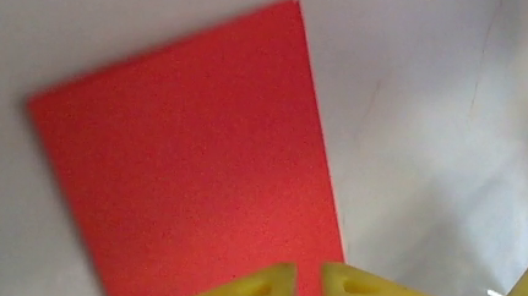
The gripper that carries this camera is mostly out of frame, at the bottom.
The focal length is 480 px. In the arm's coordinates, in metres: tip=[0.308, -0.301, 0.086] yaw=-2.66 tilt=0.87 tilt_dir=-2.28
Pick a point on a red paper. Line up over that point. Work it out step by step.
Red paper: at (190, 171)
Spot straight below the gripper: (134, 206)
Gap right in the picture ~ 0.019 m
Gap up in the picture ~ 0.006 m
Picture right, in the arm's axes = (cos(yaw), sin(yaw)) = (cos(-2.66), sin(-2.66)) = (-0.886, -0.463)
Picture up, in the arm's axes = (-sin(yaw), cos(yaw)) = (0.463, -0.886)
Move = gap right * picture right + gap up * picture up = 0.019 * (-0.886, -0.463) + 0.006 * (0.463, -0.886) = (-0.014, -0.014) m
New position = tip + move = (0.308, -0.301) + (-0.014, -0.014) = (0.294, -0.315) m
Distance to move = sqrt((-0.014)**2 + (-0.014)**2) = 0.01980 m
Lined up already (within 0.02 m)? 0.01980 < 0.02, so yes
